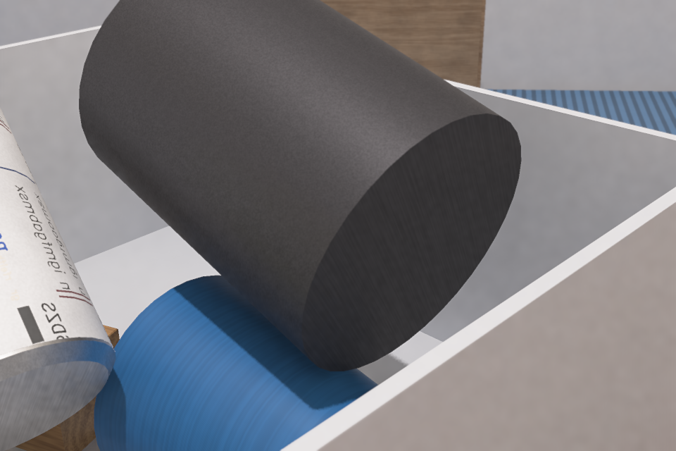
distance camera to pixel <82, 148> = 0.451 metres
z offset pixel <453, 295> from the mug at <302, 163> = 0.064 metres
pixel <579, 279> camera depth = 0.217 metres
depth order pixel <296, 174> vs pixel <625, 416> - farther = Pixel <625, 416>
distance between the mug at <302, 163> and pixel <296, 174> = 0.003 metres
camera depth of pixel <640, 248> = 0.241 metres
